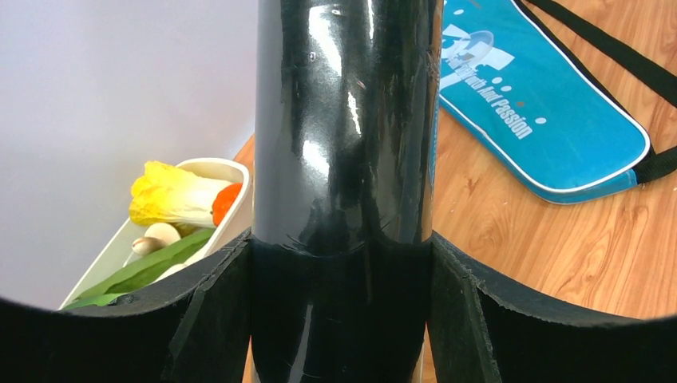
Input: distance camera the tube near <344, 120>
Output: 99 millimeters
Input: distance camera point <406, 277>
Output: 111 millimeters
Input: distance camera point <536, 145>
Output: 344 millimeters
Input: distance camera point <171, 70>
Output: 626 millimeters
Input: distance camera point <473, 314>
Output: 93 millimeters
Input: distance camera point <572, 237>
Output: 299 millimeters
